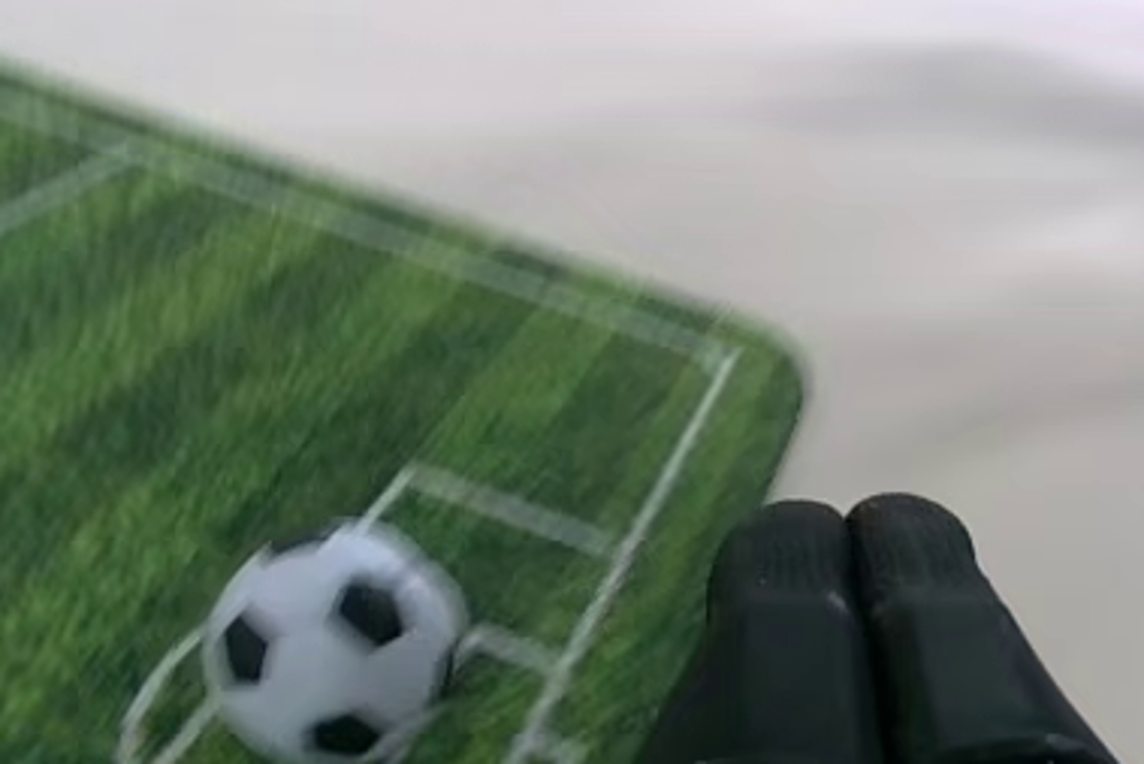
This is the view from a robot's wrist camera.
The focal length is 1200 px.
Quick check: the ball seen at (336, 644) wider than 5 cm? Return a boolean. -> False
